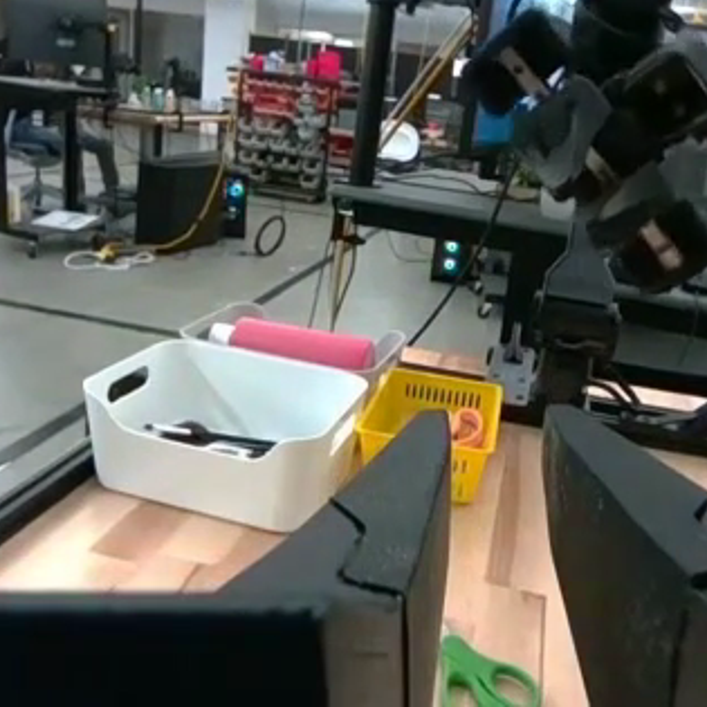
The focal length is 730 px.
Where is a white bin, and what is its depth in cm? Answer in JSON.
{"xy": [261, 396], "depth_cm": 65.2}
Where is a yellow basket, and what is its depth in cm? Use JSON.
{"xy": [416, 391], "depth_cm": 71.2}
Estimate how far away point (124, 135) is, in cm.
445.6
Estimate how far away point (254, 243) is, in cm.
470.6
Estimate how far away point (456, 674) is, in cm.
42.0
